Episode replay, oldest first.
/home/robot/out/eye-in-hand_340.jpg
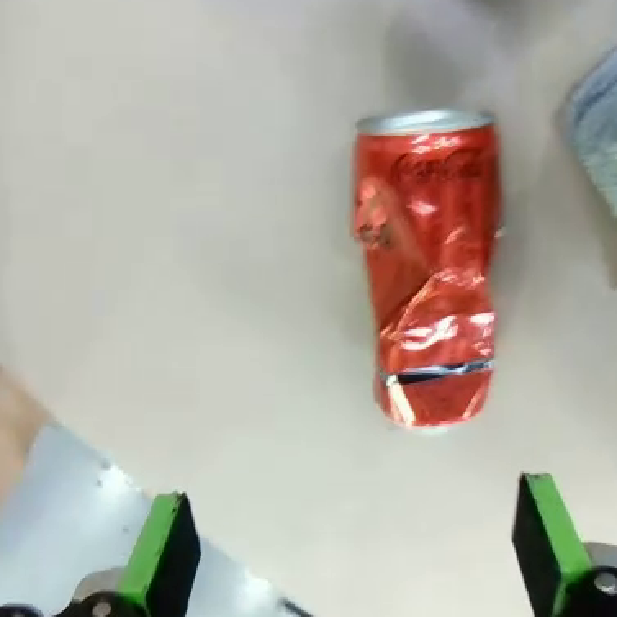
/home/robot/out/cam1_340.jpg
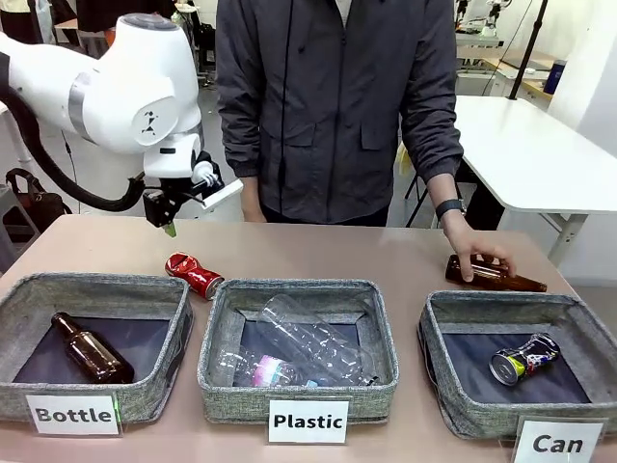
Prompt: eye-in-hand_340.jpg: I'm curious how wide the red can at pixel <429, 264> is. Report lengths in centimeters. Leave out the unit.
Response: 4.6

